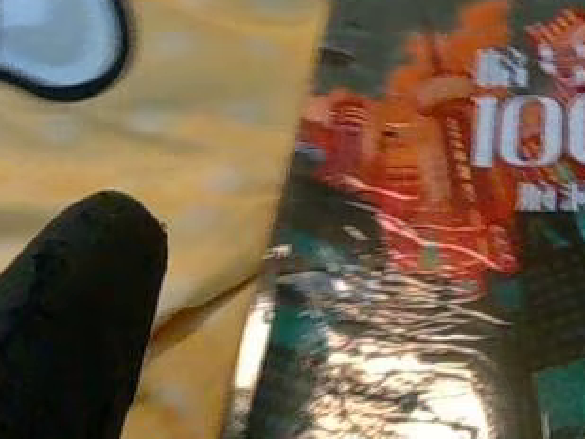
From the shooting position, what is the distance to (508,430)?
17.2cm

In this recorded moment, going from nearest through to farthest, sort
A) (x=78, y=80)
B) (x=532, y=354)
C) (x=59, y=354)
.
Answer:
(x=59, y=354)
(x=532, y=354)
(x=78, y=80)

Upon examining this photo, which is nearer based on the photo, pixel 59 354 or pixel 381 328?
pixel 59 354

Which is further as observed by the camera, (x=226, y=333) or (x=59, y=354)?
(x=226, y=333)

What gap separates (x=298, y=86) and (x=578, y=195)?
95 mm

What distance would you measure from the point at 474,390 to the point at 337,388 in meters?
0.033

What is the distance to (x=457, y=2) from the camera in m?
0.244

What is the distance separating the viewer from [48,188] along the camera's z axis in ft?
0.781

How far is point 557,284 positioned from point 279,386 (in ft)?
0.242

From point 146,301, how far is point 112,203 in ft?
0.042

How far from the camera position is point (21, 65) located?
0.249m

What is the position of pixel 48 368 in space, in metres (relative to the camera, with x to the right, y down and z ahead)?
(-0.022, 0.013, 0.072)

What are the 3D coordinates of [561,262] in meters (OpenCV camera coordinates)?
(0.068, 0.011, 0.189)

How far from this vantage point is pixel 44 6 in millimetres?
251

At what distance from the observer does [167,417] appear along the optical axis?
0.670 feet

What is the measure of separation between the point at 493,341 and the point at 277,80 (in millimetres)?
111

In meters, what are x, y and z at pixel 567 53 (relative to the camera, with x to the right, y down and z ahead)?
(0.081, -0.049, 0.220)

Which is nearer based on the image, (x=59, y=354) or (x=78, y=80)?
(x=59, y=354)

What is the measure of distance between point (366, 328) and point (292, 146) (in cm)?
6.4

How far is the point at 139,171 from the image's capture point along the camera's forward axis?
236 mm

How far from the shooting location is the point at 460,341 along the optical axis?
18.7 cm

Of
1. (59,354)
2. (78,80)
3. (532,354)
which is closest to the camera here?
(59,354)

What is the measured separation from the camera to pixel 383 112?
23.0 cm
